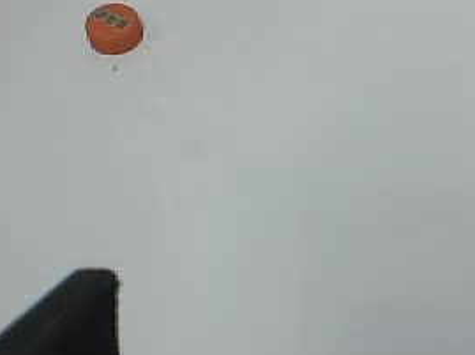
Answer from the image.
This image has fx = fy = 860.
Input: For this image, determine the depth of the small round orange plastic cap.
(A) 0.471 m
(B) 1.024 m
Output: (A) 0.471 m
Input: I'm about to grab the small round orange plastic cap. How wide is it?
(A) 0.030 m
(B) 0.016 m
Output: (A) 0.030 m
